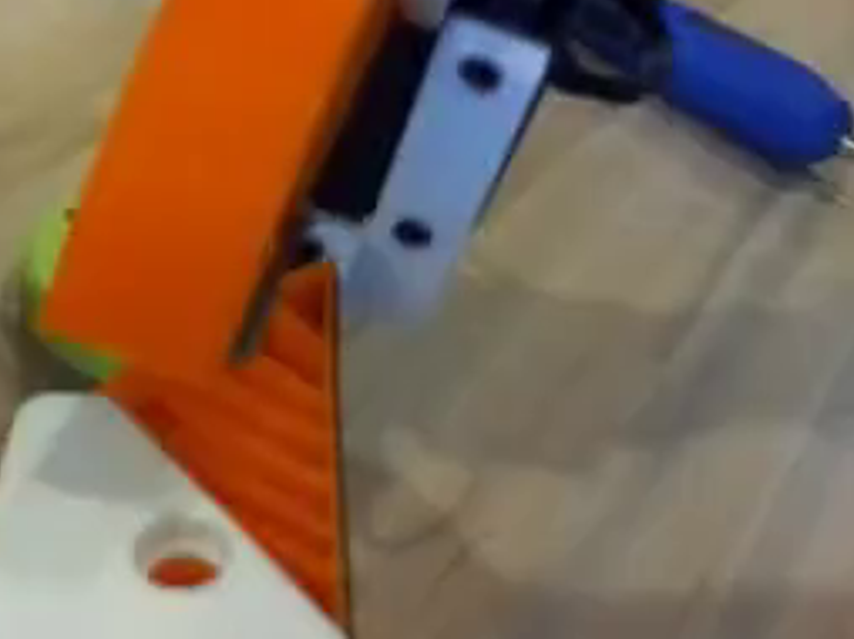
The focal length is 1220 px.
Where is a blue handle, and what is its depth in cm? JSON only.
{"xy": [741, 85], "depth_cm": 58.4}
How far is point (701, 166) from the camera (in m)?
0.580
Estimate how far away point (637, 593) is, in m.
0.366
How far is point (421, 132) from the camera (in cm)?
20.7
